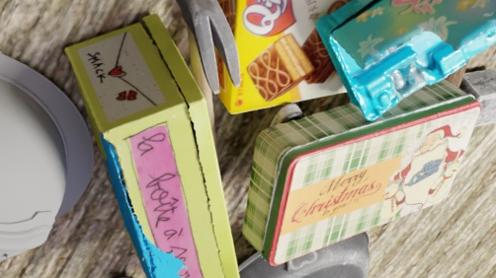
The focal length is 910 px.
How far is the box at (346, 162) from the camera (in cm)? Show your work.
Edges: (246, 205), (476, 122)
Physical size ~ 20.2 cm
Size in the image = sqrt((476 - 246)**2 + (205 - 122)**2) = 245 px
Distance = focal length * physical size / size in the image = 910 * 20.2 / 245 = 75.0 cm
